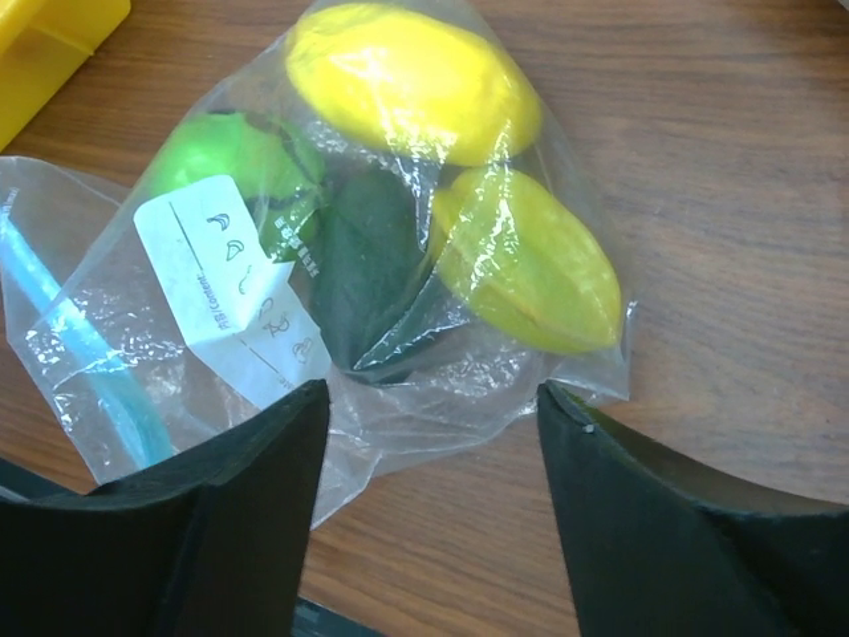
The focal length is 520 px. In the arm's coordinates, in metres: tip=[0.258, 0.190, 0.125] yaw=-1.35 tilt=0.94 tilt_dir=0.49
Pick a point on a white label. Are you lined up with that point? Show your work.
White label: pixel (243, 321)
Spot straight below the gripper: (508, 366)
Error right in the picture ~ -0.073 m
Error up in the picture ~ 0.020 m
Picture right, in the arm's axes = (cos(yaw), sin(yaw)) = (cos(-1.35), sin(-1.35)) = (0.219, -0.976)
Picture up, in the arm's axes = (-sin(yaw), cos(yaw)) = (0.976, 0.219)
Move = error right * picture right + error up * picture up = -0.073 * (0.219, -0.976) + 0.020 * (0.976, 0.219) = (0.004, 0.076) m
Target = tip + move = (0.258, 0.190) + (0.004, 0.076) = (0.262, 0.266) m
Length of the move = sqrt(0.004**2 + 0.076**2) = 0.076 m
Lined up (within 0.02 m)? 0.076 >= 0.02, so no
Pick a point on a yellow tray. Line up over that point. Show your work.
Yellow tray: pixel (48, 36)
Spot straight below the gripper: (508, 366)
Error right in the picture ~ -0.257 m
Error up in the picture ~ 0.186 m
Picture right, in the arm's axes = (cos(yaw), sin(yaw)) = (cos(-1.35), sin(-1.35)) = (0.219, -0.976)
Picture up, in the arm's axes = (-sin(yaw), cos(yaw)) = (0.976, 0.219)
Move = error right * picture right + error up * picture up = -0.257 * (0.219, -0.976) + 0.186 * (0.976, 0.219) = (0.125, 0.292) m
Target = tip + move = (0.258, 0.190) + (0.125, 0.292) = (0.383, 0.482) m
Length of the move = sqrt(0.125**2 + 0.292**2) = 0.318 m
Lined up already (within 0.02 m)? 0.318 >= 0.02, so no
